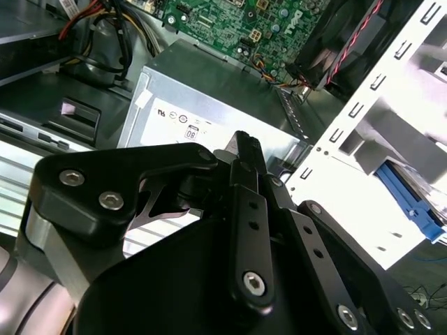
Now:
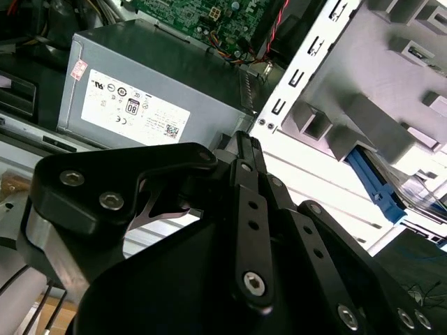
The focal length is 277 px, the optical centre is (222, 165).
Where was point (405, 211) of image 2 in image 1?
[443, 228]
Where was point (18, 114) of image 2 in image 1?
[80, 139]
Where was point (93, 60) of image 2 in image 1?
[159, 90]
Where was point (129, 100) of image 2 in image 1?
[189, 126]
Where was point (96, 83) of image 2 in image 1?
[159, 111]
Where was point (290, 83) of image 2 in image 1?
[350, 114]
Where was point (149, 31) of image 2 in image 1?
[191, 51]
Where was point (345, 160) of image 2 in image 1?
[374, 174]
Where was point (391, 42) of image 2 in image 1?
[423, 62]
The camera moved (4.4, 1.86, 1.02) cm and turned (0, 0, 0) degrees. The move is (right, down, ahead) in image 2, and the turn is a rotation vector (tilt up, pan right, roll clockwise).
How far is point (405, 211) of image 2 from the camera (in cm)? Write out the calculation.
In image 1: (443, 228)
Lens distortion: small
With the camera's turn undone = (443, 228) rotated by (0, 0, 0) degrees = (443, 228)
Parallax in x = 443 - 405 = 38 px
Pixels from centre = 443 - 222 = 221 px
Depth = (focal length · move right - pixels from centre · move ahead) / parallax = (277 · 4.4 - 221 · 1.02) / 38 = (1218.8 - 225.42) / 38 = 993.38 / 38 = 26.1 cm
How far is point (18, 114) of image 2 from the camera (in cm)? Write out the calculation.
In image 1: (80, 139)
Lens distortion: small
With the camera's turn undone = (80, 139) rotated by (0, 0, 0) degrees = (80, 139)
Parallax in x = 80 - 18 = 62 px
Pixels from centre = 80 - 222 = -142 px
Depth = (focal length · move right - pixels from centre · move ahead) / parallax = (277 · 4.4 - (-142) · 1.02) / 62 = (1218.8 - (-144.84)) / 62 = 1363.64 / 62 = 22.0 cm
